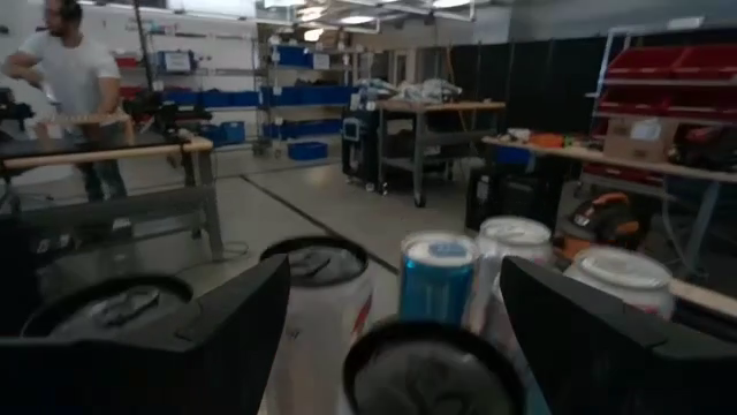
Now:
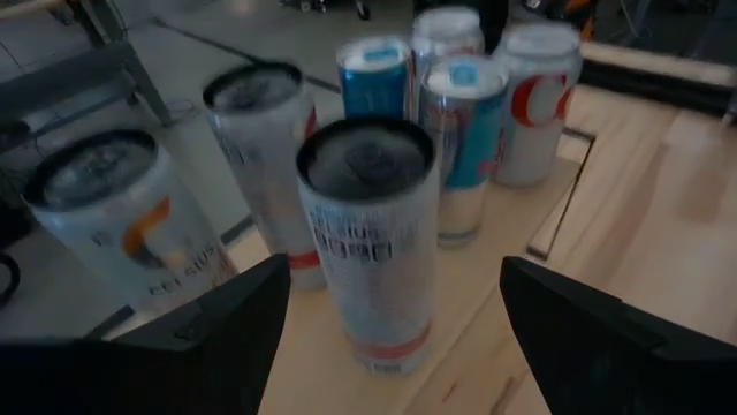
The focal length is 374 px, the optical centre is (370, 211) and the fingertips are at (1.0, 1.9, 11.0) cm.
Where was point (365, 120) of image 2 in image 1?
[430, 322]
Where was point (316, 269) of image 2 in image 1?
out of view
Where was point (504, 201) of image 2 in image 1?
out of view
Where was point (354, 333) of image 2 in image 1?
out of view
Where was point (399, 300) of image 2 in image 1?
out of view
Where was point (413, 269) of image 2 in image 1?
out of view
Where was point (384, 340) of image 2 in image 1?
out of view
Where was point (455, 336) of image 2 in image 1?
out of view
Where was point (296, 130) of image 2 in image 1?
[346, 317]
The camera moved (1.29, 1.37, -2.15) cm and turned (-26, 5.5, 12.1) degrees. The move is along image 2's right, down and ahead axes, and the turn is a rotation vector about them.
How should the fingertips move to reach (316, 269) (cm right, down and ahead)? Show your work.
In image 1: out of view, so can't triangulate
Depth by eye ≈ 26.2 cm
Right of the camera = (x − centre x) × depth / focal length = (316 − 370) × 26.2 / 374 = -3.8 cm
Down from the camera = (y − centre y) × depth / focal length = (269 − 211) × 26.2 / 374 = 4.1 cm
Offset = (right, down, depth) − fingertips = (-3.8, 4.1, 26.2) − (1.0, 1.9, 11.0) = (-4.8, 2.2, 15.2) cm
Is that point where the fingertips would close? no
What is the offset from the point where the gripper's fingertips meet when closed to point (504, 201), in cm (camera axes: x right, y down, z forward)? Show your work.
In image 1: out of view, so can't triangulate
Depth by eye ≈ 32.8 cm
Right of the camera = (x − centre x) × depth / focal length = (504 − 370) × 32.8 / 374 = 11.8 cm
Down from the camera = (y − centre y) × depth / focal length = (201 − 211) × 32.8 / 374 = -0.9 cm
Offset = (right, down, depth) − fingertips = (11.8, -0.9, 32.8) − (1.0, 1.9, 11.0) = (10.8, -2.8, 21.8) cm
Is that point where the fingertips would close? no
